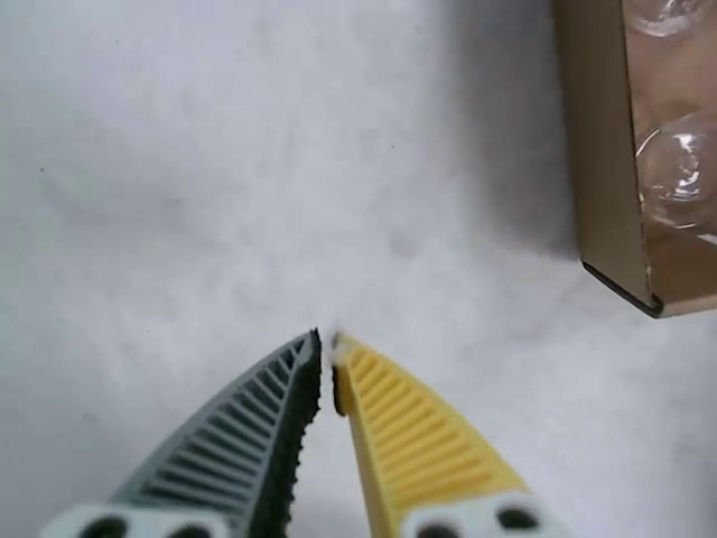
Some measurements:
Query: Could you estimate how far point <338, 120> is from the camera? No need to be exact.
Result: 0.17 meters
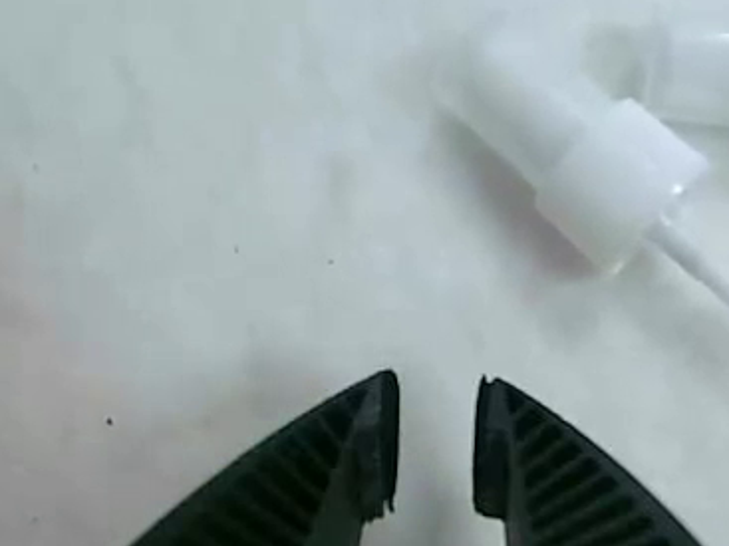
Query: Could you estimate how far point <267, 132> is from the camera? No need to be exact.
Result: 0.17 meters
